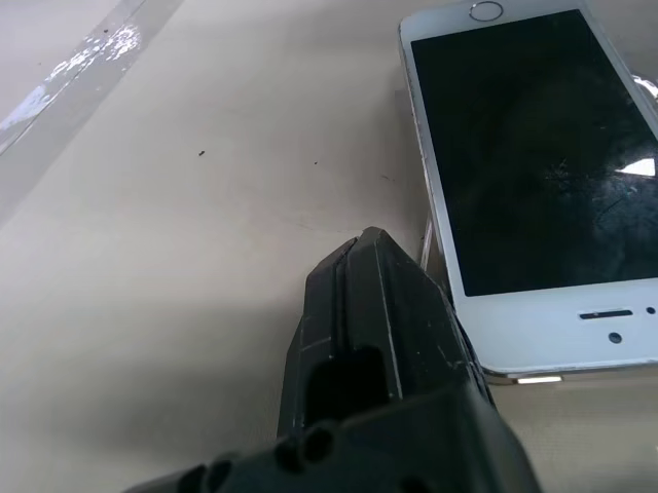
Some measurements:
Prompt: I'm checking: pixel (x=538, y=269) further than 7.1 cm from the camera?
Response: yes

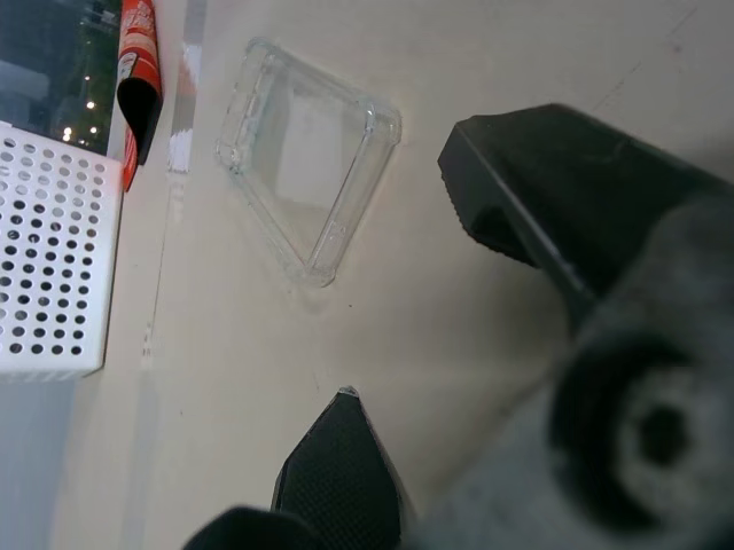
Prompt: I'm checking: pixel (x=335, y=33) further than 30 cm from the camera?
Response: no

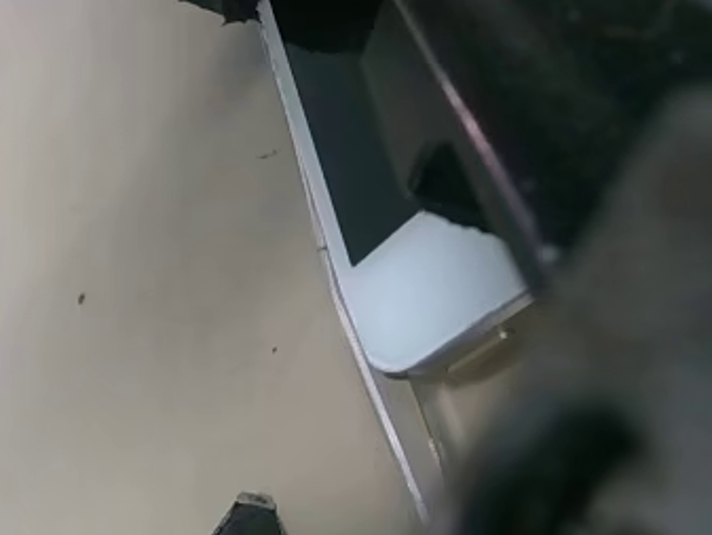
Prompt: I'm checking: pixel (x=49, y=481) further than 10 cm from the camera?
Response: yes

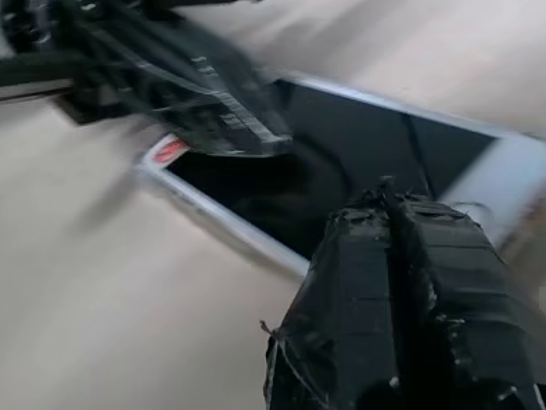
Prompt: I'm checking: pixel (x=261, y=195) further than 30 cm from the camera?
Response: no

